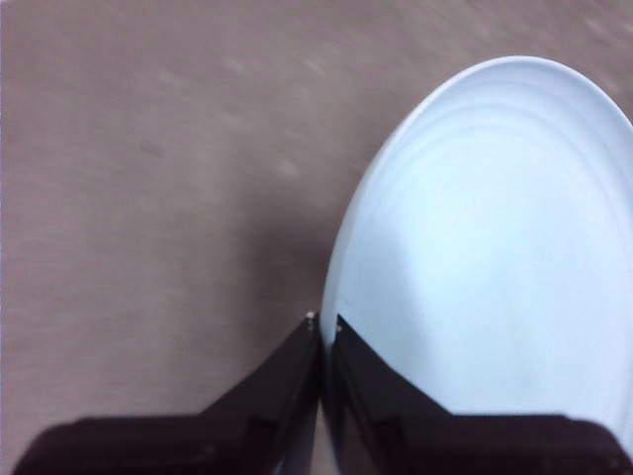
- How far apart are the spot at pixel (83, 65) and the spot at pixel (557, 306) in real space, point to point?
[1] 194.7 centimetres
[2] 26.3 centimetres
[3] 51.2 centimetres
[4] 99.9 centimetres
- 3
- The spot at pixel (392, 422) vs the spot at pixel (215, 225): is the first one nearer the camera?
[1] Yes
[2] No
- 1
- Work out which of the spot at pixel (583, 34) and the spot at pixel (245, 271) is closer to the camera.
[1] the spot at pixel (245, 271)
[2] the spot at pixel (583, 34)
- 1
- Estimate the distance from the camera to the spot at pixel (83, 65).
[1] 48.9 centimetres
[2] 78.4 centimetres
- 1
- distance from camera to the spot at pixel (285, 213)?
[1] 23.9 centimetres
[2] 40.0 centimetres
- 2
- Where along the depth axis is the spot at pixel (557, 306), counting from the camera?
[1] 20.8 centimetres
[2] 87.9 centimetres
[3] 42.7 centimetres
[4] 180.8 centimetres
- 1
